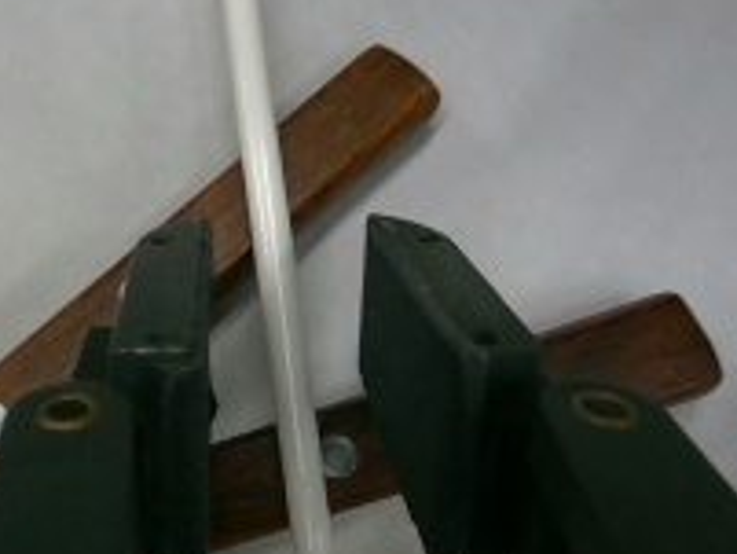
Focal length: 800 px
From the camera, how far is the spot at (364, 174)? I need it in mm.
133 millimeters.
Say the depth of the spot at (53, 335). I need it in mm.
106 millimeters.
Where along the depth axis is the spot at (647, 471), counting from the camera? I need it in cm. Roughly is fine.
7 centimeters.
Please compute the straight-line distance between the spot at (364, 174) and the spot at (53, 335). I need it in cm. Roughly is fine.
6 centimeters.
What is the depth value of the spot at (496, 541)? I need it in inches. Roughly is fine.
3 inches.
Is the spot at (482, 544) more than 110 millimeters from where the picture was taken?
No.
